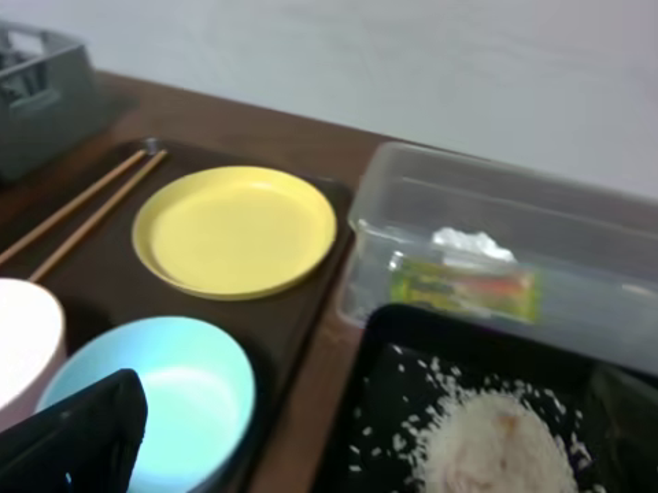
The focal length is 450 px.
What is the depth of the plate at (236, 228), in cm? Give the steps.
Real size ≈ 18.1 cm
Edge pixels: (133, 232), (335, 232)
Size in pixels = 335 - 133 = 202 px
Distance = focal length · real size / size in pixels = 450 · 18.1 / 202 = 40.3 cm
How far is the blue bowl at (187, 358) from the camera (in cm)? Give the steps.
Real size ≈ 11.2 cm
Edge pixels: (95, 338), (228, 457)
Size in pixels = √((228 - 95)² + (457 - 338)²) = 178 px
Distance = focal length · real size / size in pixels = 450 · 11.2 / 178 = 28.3 cm
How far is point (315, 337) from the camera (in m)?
0.354
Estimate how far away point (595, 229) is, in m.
0.392
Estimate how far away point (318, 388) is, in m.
0.323
